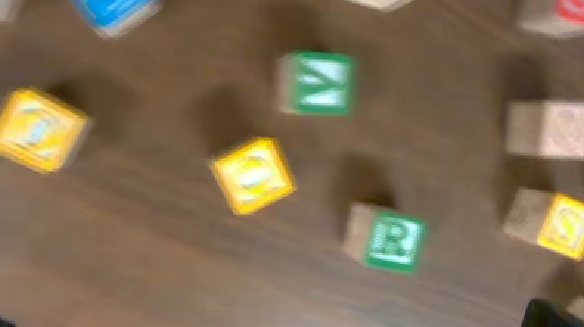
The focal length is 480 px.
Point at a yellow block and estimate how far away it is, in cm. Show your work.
Position in the image: (34, 137)
Edge pixels: (22, 162), (54, 98)
Span in the image = √((54 − 22)² + (162 − 98)²) = 72 px
Physical span ≈ 3.3 cm
Depth = focal length × physical span ÷ span in the image = 480 × 3.3 ÷ 72 = 22.0 cm
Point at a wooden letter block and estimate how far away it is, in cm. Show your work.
Position in the image: (249, 170)
Edge pixels: (240, 148), (267, 203)
Span in the image = √((267 − 240)² + (203 − 148)²) = 61 px
Physical span ≈ 3.1 cm
Depth = focal length × physical span ÷ span in the image = 480 × 3.1 ÷ 61 = 24.4 cm
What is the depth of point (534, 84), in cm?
29.4
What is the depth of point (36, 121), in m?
0.224
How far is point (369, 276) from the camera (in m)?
0.292
